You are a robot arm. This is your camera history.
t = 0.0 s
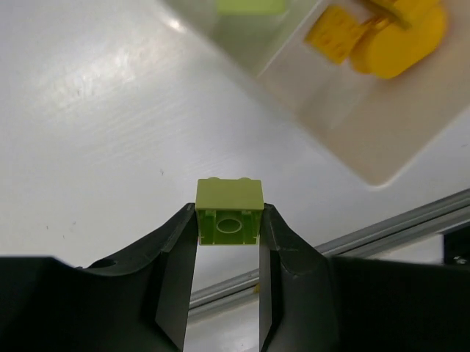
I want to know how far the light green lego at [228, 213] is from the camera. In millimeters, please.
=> 135
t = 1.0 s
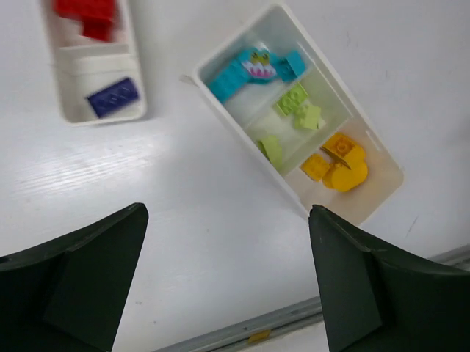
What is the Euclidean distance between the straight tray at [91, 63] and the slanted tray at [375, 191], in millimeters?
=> 433
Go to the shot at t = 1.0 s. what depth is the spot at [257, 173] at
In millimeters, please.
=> 445
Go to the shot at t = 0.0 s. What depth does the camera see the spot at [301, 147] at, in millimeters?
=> 288
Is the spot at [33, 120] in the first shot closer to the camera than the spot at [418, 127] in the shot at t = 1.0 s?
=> Yes
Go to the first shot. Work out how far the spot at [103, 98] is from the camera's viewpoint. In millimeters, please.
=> 247
